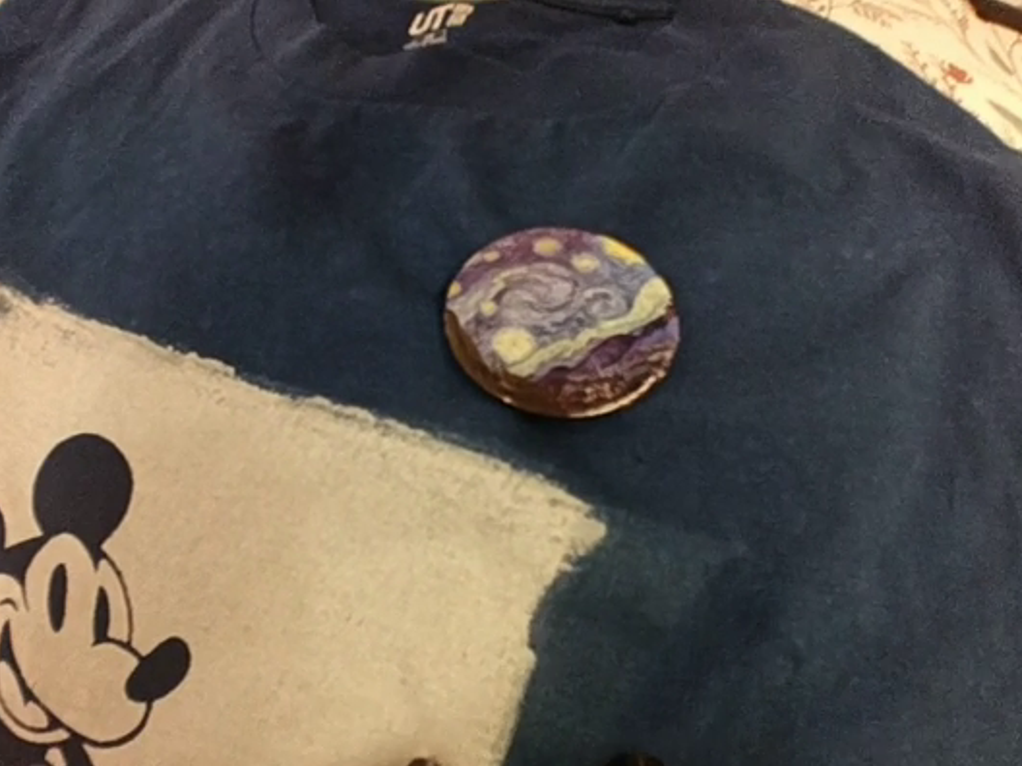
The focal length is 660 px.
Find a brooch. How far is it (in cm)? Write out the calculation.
Location: (560, 322)
Opposite edges: (444, 323), (678, 323)
Span in the image = 678 - 444 = 234 px
Actual span ≈ 4.4 cm
Depth = focal length * actual span / span in the image = 660 * 4.4 / 234 = 12.4 cm
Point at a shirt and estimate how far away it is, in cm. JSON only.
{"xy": [850, 579], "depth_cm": 10.3}
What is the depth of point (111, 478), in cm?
11.4
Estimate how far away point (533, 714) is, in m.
0.098
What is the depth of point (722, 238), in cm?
13.0
